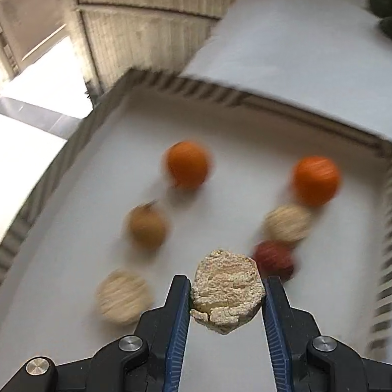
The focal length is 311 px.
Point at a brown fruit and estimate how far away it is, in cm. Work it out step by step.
Position in the image: (147, 224)
Edge pixels: (137, 206), (158, 249)
Size in pixels = √((158 − 137)² + (249 − 206)²) = 48 px
Physical size ≈ 2.8 cm
Depth = focal length × physical size / size in pixels = 311 × 2.8 / 48 = 18.1 cm
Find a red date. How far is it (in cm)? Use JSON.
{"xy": [272, 257], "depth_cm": 17.8}
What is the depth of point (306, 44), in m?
0.314
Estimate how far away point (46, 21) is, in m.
1.434
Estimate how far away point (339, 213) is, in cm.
21.0
